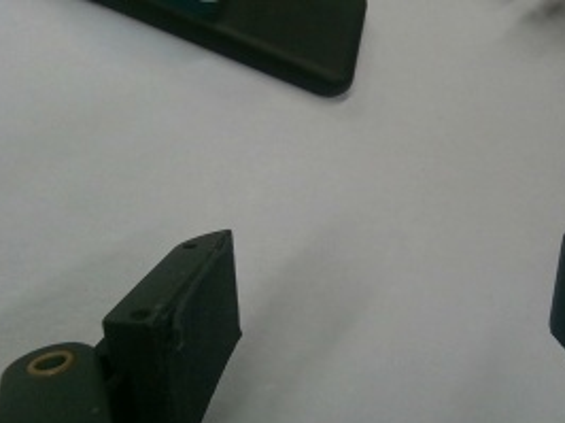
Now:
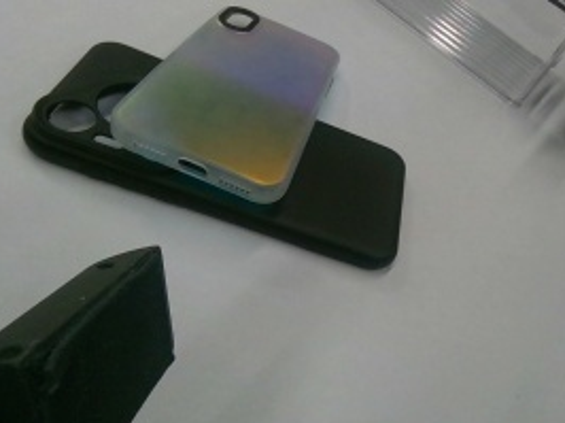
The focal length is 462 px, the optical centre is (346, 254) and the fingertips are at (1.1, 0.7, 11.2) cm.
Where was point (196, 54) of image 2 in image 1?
out of view
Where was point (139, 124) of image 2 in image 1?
out of view
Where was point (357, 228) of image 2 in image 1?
[310, 47]
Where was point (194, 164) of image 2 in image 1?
out of view
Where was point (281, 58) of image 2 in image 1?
out of view
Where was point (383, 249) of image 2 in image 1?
[337, 70]
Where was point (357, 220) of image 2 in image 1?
[309, 32]
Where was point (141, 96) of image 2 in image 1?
out of view
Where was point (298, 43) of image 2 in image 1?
out of view
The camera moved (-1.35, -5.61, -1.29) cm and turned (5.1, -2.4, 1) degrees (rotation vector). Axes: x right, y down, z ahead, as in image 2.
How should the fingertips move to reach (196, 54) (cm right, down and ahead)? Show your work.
Same point in image 1: out of view, so can't triangulate
Estimated depth ≈ 22.2 cm
Right of the camera = (x - centre x) × depth / focal length = (196 - 346) × 22.2 / 462 = -7.2 cm
Down from the camera = (y - centre y) × depth / focal length = (54 - 254) × 22.2 / 462 = -9.6 cm
From the fingertips = (right, down, depth) - fingertips = (-7.2, -9.6, 22.2) - (1.1, 0.7, 11.2) = (-8.3, -10.3, 11.0) cm
Would closing now pinch that exact spot? no
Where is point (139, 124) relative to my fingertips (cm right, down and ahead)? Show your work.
Same point in image 1: out of view, so can't triangulate
Estimated depth ≈ 17.9 cm
Right of the camera = (x - centre x) × depth / focal length = (139 - 346) × 17.9 / 462 = -8.0 cm
Down from the camera = (y - centre y) × depth / focal length = (124 - 254) × 17.9 / 462 = -5.0 cm
From the fingertips = (right, down, depth) - fingertips = (-8.0, -5.0, 17.9) - (1.1, 0.7, 11.2) = (-9.1, -5.7, 6.7) cm
Would closing now pinch that exact spot? no
